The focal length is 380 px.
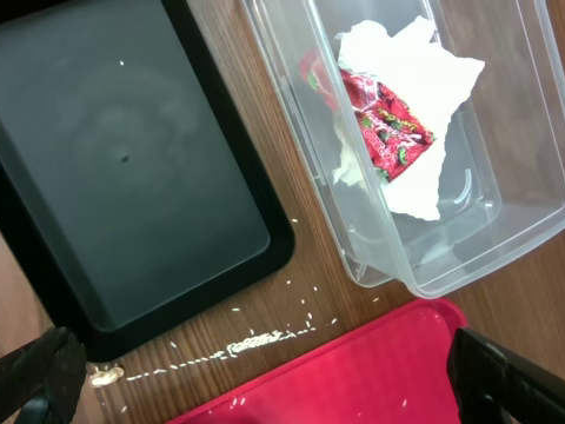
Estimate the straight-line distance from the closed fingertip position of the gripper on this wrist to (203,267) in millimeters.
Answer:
242

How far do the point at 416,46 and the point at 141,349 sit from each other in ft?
1.16

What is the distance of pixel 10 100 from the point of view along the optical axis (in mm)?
279

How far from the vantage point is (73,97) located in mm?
292

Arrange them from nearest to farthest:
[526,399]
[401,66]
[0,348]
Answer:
[526,399] < [0,348] < [401,66]

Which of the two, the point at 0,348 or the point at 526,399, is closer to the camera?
the point at 526,399

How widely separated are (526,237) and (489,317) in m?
0.15

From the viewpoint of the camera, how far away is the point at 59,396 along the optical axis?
0.272ft

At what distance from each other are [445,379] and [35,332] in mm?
391

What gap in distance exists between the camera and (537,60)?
0.32 meters

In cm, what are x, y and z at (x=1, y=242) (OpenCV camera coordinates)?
(-21.6, 2.3, 28.2)

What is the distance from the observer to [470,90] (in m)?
0.35

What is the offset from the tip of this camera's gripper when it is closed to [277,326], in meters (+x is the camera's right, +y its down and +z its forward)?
(0.000, 0.071, 0.255)

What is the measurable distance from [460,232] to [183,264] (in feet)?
0.91

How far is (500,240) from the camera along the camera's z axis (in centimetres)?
31.5

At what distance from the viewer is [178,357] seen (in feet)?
1.06

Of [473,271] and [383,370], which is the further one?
[383,370]

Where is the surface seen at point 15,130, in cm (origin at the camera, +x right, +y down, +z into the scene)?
(-20.4, -6.2, 28.1)

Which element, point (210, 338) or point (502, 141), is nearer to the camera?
point (210, 338)

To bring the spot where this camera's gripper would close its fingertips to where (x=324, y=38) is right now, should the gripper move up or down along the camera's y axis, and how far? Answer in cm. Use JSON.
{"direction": "up", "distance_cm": 14.3}

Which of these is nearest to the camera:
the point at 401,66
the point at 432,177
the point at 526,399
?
the point at 526,399

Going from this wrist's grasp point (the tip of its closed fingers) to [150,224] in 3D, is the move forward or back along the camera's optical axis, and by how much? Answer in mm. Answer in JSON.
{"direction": "forward", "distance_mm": 218}

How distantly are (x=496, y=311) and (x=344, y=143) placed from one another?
265mm

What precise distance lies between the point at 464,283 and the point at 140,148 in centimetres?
27.0

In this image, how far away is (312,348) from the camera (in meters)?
0.36

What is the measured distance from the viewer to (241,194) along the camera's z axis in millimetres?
335

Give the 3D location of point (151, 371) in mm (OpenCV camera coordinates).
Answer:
(-112, 135, 318)
